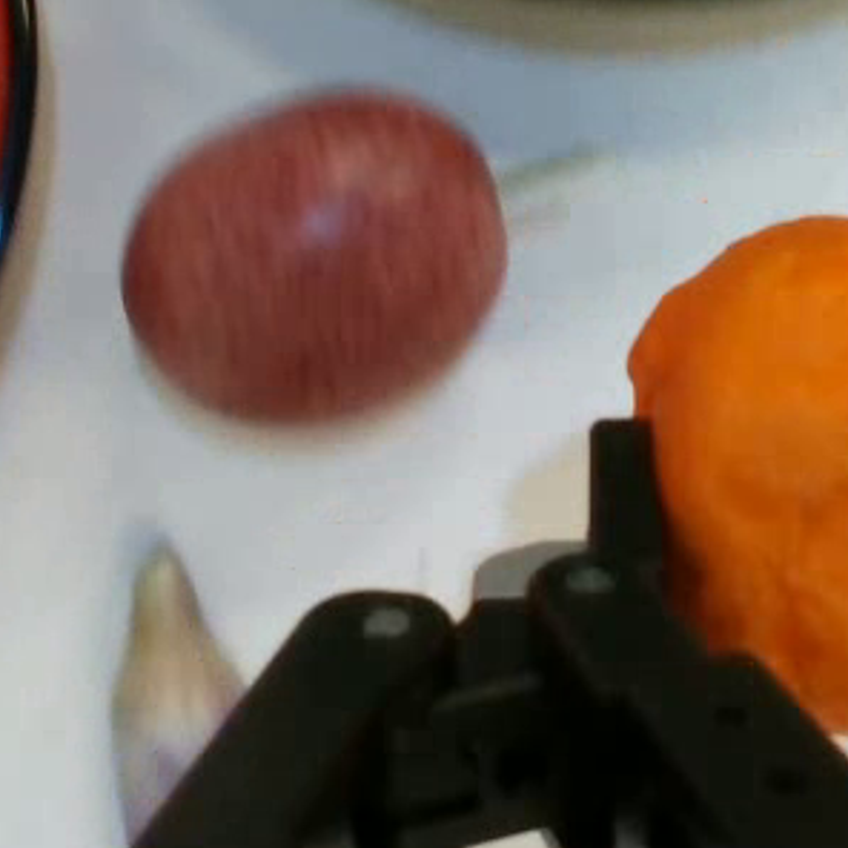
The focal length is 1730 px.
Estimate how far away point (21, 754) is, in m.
0.315
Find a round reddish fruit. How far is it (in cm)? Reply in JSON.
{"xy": [319, 253], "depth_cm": 28.2}
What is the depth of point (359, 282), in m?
0.284
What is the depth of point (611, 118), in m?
0.341
